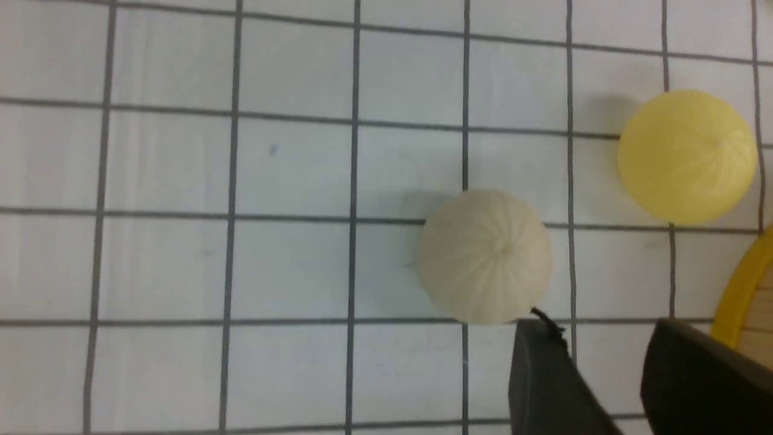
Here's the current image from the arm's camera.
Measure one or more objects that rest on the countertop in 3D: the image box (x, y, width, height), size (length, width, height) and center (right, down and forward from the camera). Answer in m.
- beige round object: [417, 190, 135, 134], [0.052, 0.051, 0.030], [0.038, 0.016, 0.218] m
- yellow round object: [618, 90, 139, 135], [0.051, 0.044, 0.037], [0.121, -0.024, 0.231] m

